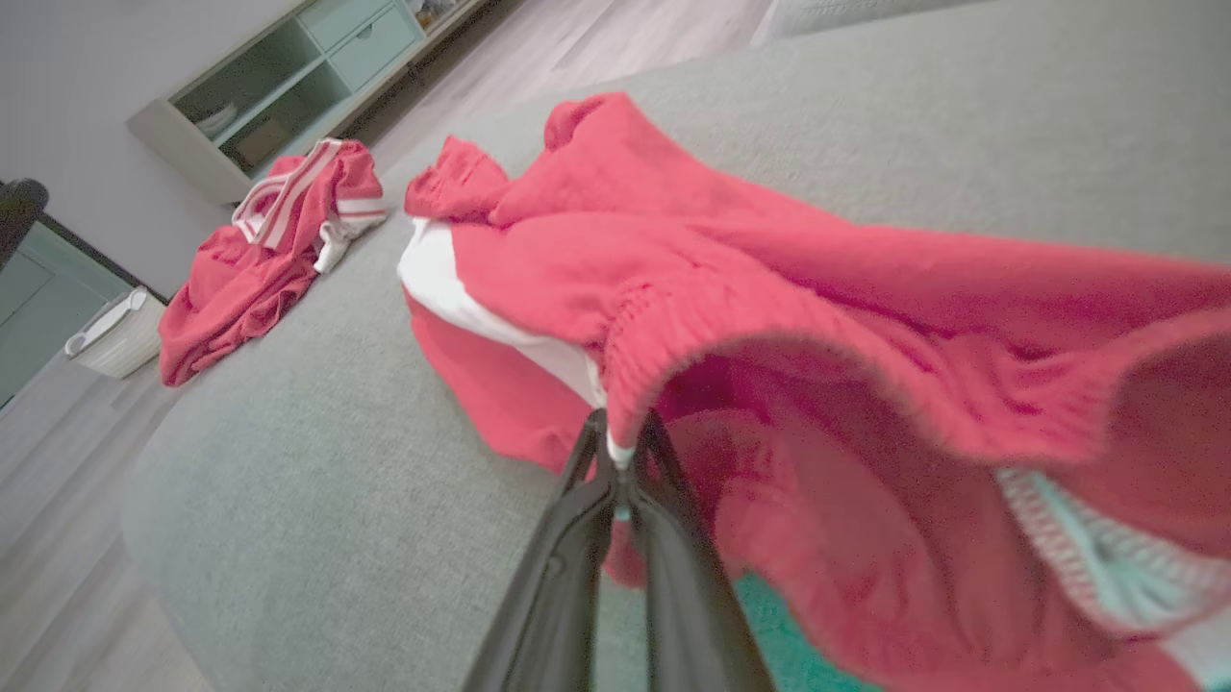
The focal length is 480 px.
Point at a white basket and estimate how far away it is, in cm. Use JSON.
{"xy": [110, 331], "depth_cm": 150.1}
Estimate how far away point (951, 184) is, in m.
0.163
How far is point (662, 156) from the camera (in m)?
0.168
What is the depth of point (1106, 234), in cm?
13.1
